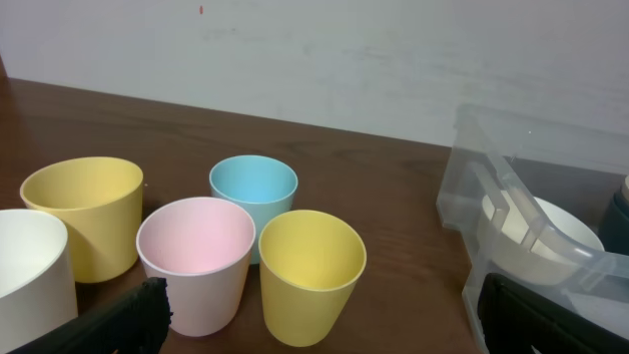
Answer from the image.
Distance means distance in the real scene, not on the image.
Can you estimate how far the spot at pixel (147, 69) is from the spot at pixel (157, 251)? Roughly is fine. 455mm
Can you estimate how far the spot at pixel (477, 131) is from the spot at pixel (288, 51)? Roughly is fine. 339mm
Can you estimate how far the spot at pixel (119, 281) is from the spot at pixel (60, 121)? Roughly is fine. 347mm
